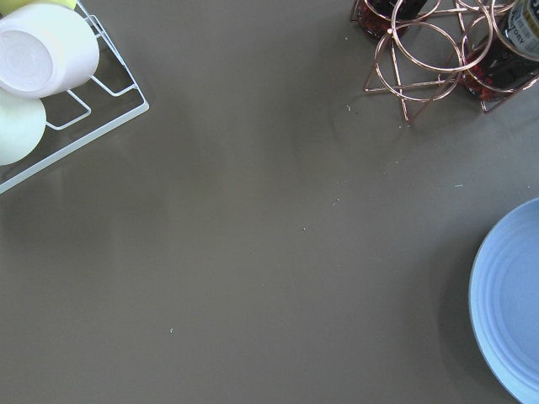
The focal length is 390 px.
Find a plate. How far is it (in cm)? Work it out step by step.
Position in the image: (509, 311)
Opposite edges: (503, 217), (503, 386)
Size in the image = 386 − 217 = 169 px
Actual size ≈ 16.2 cm
Depth = focal length × actual size ÷ size in the image = 390 × 16.2 ÷ 169 = 37.4 cm
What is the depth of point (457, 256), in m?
0.415
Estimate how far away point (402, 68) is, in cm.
45.5
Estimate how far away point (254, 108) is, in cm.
44.9
